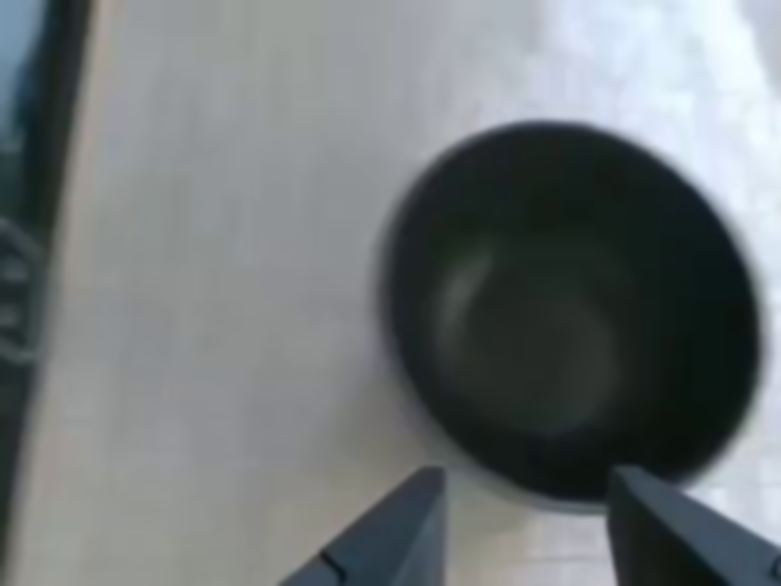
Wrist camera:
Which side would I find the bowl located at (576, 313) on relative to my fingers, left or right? Right.
